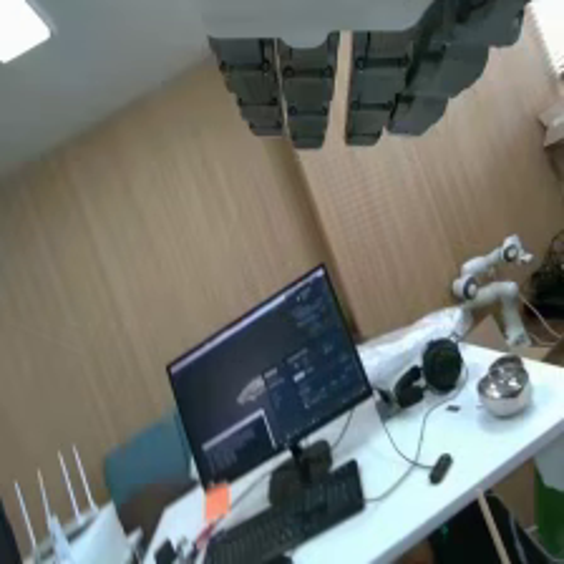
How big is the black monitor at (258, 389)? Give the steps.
Physical span ≈ 53.2 cm
Opposite edges: (187, 437), (347, 332)
Apparent span = √((347 − 187)² + (437 − 332)²) = 191 px
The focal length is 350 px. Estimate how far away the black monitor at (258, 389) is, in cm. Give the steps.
Depth = focal length × physical span / apparent span = 350 × 53.2 / 191 = 97.5 cm
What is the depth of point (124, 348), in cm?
263.7
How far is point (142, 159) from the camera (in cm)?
266.4
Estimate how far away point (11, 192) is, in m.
2.609
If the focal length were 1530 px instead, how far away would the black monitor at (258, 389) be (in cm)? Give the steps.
Depth = focal length × physical span / apparent span = 1530 × 53.2 / 191 = 426.2 cm
